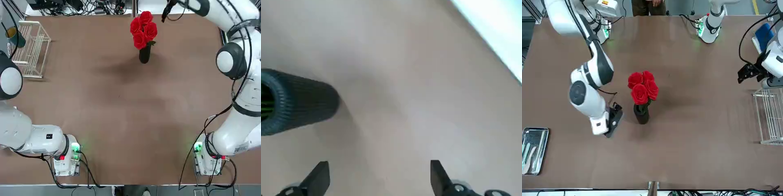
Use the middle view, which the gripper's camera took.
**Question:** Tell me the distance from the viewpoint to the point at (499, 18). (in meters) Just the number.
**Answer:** 0.400

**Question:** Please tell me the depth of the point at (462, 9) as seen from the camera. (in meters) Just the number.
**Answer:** 0.412

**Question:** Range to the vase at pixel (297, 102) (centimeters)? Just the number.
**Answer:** 26.2

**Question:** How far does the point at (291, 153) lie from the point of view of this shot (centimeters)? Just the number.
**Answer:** 42.5

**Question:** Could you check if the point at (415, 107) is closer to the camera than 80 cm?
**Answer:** yes

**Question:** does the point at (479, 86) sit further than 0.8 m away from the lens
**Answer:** no

